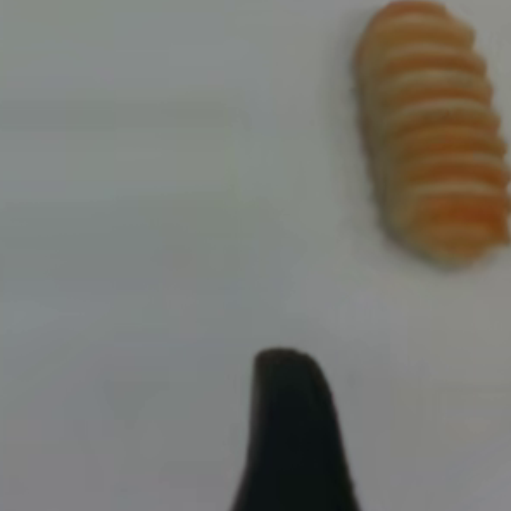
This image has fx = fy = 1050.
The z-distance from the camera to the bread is 51.1 centimeters.
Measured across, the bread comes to 6.4 centimeters.
